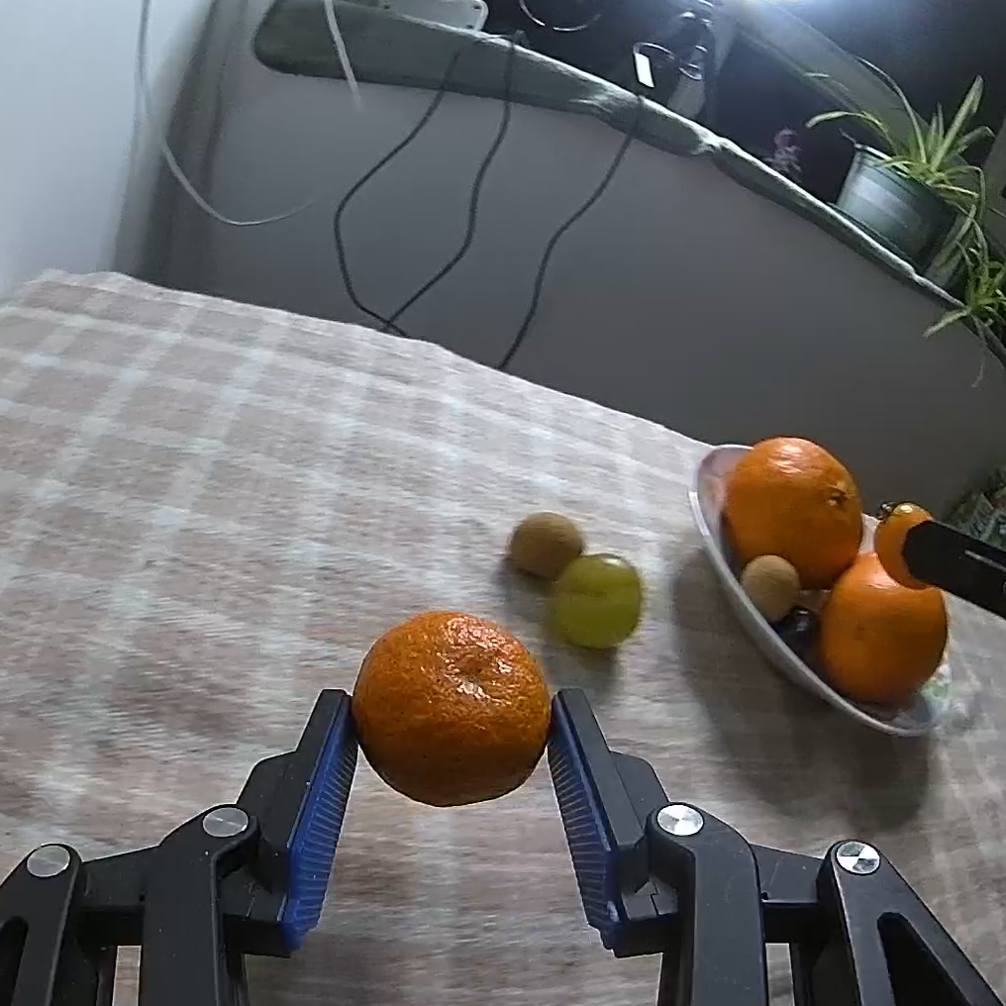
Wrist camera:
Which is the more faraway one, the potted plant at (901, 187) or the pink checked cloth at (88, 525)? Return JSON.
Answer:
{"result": "potted plant"}
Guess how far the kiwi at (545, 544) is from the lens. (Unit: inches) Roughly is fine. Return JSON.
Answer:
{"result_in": 9}
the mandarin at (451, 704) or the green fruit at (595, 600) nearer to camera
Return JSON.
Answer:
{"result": "mandarin"}
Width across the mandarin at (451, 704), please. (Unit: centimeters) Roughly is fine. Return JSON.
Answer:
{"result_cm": 4}
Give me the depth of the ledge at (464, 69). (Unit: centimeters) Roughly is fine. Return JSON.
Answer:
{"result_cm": 41}
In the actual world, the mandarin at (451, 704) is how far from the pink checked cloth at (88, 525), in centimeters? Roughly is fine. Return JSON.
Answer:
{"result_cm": 15}
